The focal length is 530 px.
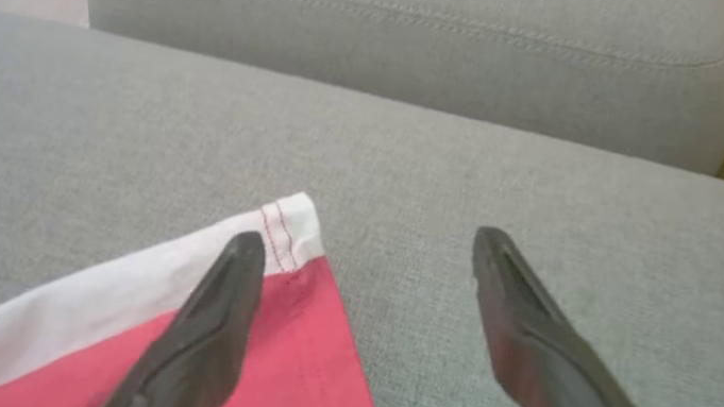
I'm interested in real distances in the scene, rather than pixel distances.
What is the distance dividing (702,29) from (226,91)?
330mm

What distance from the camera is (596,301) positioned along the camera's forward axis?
18.7 cm

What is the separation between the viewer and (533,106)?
0.38 m

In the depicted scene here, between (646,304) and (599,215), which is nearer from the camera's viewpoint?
(646,304)

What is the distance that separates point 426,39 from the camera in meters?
0.38

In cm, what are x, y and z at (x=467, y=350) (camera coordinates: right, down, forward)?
(3.5, 4.9, 17.3)

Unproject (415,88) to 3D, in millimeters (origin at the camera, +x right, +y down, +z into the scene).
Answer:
(40, -87, 397)

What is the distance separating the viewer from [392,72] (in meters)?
0.40

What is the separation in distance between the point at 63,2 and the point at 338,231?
103.1 cm

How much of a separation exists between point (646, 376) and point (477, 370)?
5.5cm

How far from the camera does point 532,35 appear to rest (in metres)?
0.36

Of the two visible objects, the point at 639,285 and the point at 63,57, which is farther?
the point at 63,57

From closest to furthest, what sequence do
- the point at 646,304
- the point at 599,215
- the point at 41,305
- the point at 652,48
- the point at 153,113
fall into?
the point at 41,305
the point at 646,304
the point at 599,215
the point at 153,113
the point at 652,48

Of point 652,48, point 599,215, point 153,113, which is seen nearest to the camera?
point 599,215

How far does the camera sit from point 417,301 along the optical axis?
0.18m

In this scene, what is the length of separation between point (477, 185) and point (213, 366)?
0.17 m

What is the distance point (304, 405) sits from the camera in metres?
0.14

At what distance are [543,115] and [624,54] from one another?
6.5 cm

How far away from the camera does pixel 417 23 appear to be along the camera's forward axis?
0.38 meters

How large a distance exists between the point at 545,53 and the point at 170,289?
1.017 ft

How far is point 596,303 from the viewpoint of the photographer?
187 millimetres

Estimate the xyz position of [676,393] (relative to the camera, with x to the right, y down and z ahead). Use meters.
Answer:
(0.101, 0.061, 0.165)

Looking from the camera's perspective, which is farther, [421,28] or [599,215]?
[421,28]
